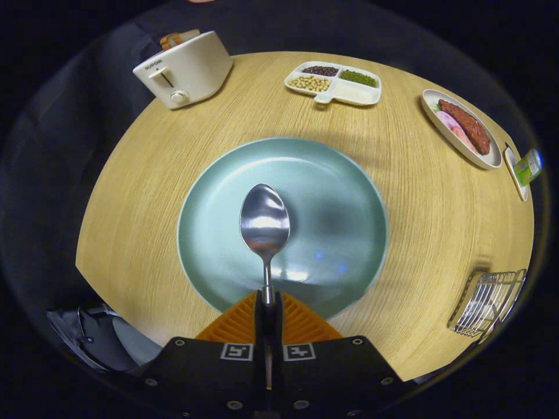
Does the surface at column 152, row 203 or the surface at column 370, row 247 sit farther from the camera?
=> surface at column 152, row 203
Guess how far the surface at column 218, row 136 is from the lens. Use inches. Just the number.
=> 10.3
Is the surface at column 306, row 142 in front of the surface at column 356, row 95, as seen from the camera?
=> yes
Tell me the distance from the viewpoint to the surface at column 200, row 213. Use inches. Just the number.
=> 8.3
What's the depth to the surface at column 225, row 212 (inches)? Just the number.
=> 8.2
